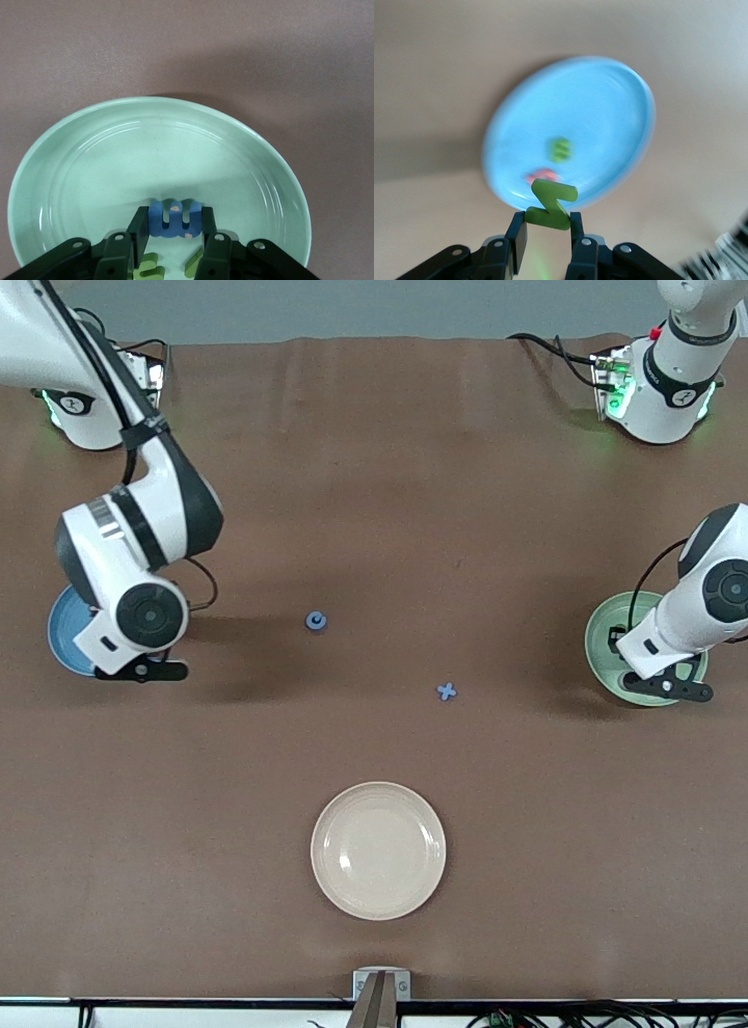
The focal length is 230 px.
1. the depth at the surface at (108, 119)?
13.9 cm
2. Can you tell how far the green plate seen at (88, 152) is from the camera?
15.4 cm
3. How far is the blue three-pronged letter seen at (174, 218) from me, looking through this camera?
15.1 cm
